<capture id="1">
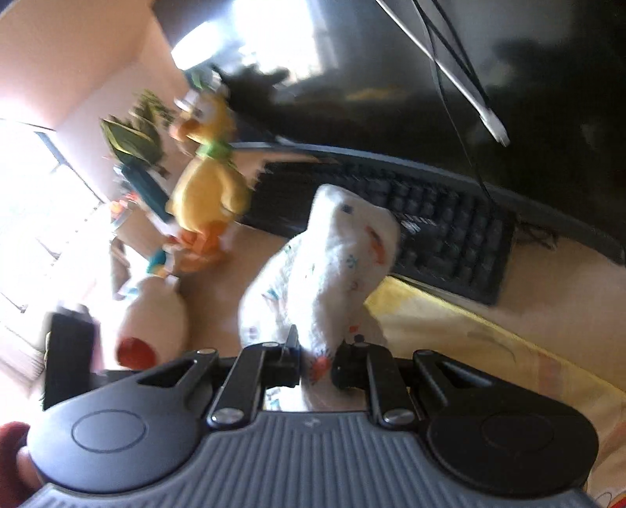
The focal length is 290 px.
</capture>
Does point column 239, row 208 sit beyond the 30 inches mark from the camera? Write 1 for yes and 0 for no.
0
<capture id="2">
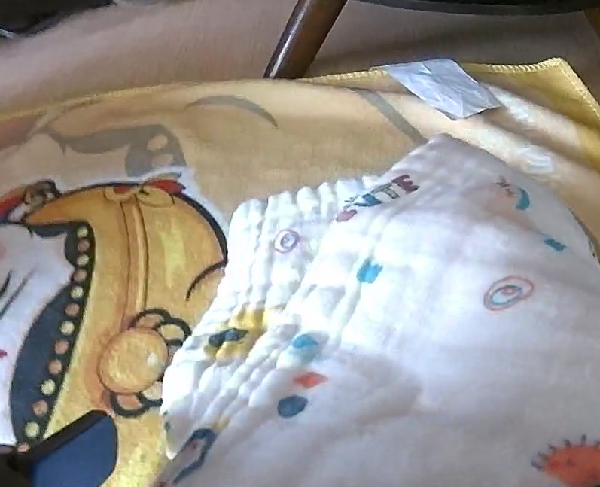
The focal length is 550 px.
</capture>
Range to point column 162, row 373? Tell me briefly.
It's 7.2 inches away.
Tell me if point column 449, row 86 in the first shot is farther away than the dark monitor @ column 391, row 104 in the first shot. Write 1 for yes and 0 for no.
0
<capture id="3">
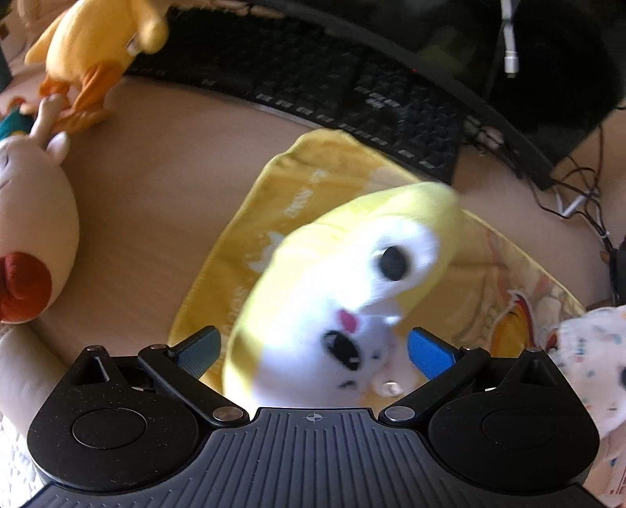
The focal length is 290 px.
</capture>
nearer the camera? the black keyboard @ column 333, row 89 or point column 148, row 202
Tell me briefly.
Point column 148, row 202 is nearer.
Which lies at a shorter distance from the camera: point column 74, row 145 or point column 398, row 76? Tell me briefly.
The nearer one is point column 74, row 145.
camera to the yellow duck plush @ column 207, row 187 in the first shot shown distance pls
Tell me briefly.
About 16.6 inches.
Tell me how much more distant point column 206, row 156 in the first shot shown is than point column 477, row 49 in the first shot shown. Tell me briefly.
11.7 inches more distance.
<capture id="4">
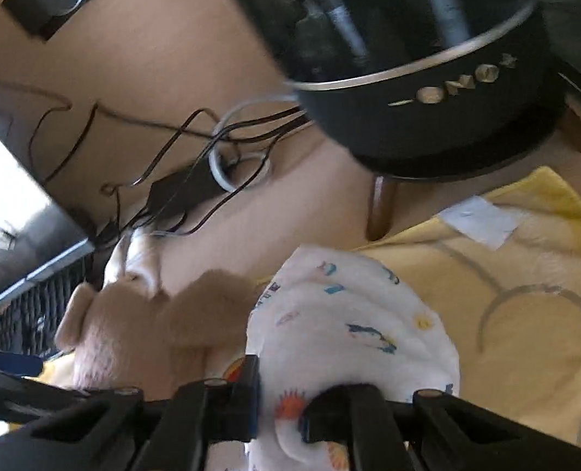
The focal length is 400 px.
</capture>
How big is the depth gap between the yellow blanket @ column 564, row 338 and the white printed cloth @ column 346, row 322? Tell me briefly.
Roughly 3.3 inches farther from the camera.
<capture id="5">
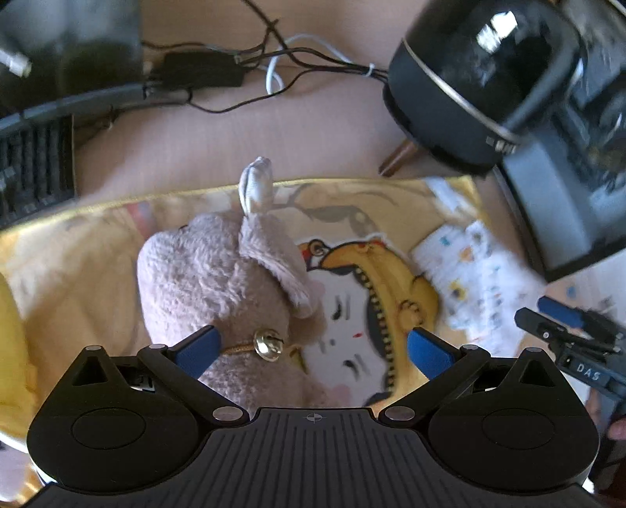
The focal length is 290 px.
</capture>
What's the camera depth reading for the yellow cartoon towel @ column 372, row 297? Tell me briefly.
Approximately 11.3 inches.
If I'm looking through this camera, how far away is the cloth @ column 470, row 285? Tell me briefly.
The camera is 12.0 inches from the cloth @ column 470, row 285.
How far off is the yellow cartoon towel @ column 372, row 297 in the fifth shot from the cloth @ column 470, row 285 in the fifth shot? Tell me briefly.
About 4.9 inches.
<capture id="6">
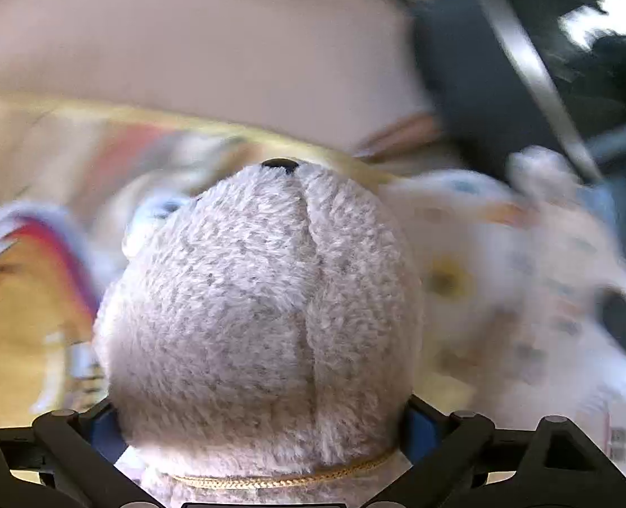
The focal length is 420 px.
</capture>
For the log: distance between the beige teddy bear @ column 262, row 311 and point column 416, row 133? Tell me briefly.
Around 9.6 inches.
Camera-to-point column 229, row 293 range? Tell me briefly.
Looks like 4.1 inches.
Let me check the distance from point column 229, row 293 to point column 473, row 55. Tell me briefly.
Roughly 9.2 inches.
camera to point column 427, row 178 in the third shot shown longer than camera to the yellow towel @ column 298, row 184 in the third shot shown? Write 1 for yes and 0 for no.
1
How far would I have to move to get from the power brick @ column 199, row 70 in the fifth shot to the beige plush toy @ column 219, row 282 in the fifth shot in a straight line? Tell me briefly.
Roughly 12.4 inches.
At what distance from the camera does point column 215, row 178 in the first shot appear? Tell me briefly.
Approximately 16.7 inches.
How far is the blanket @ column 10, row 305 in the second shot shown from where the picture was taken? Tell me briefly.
8.4 inches, roughly.
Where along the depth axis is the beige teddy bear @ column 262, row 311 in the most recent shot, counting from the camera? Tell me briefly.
Close to 4.1 inches.
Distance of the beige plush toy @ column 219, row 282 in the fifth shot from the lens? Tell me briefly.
Looks like 5.9 inches.
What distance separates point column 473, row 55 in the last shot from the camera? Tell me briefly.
The depth is 9.4 inches.
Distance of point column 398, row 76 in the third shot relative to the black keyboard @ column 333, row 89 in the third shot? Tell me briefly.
That's roughly 3.4 inches.
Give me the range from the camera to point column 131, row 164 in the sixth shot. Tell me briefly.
8.1 inches, roughly.
